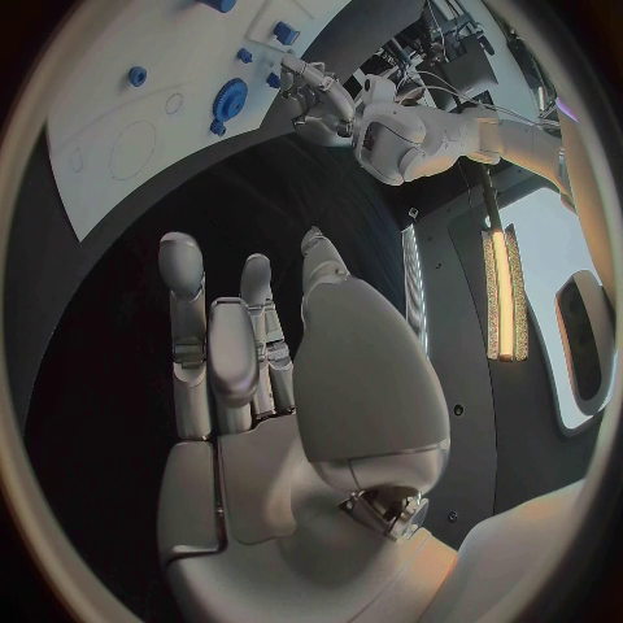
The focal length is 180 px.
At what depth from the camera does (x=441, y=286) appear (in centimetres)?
148.0

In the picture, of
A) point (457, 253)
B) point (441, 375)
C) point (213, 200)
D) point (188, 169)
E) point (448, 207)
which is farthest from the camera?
point (448, 207)

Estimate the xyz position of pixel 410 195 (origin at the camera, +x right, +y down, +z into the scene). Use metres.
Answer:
(1.621, -1.446, 2.203)

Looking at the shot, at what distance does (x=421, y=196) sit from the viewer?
2.14 metres

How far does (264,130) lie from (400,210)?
8.667 feet

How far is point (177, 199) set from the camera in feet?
0.81

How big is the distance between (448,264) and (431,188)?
4.137ft

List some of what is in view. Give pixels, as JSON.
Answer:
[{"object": "board", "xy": [117, 130]}]

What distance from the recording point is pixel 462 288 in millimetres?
1262

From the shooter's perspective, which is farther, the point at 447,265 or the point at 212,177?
the point at 447,265

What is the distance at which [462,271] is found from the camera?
52.40 inches

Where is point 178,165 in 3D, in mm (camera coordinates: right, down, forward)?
(-231, -211, 222)

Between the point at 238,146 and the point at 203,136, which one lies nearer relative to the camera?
the point at 203,136

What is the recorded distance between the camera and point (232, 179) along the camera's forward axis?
1.201ft

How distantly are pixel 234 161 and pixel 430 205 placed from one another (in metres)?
2.94

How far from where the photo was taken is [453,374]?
101.8 centimetres

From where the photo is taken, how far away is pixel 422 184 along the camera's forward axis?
2072mm

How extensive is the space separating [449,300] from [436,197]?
163.2 cm
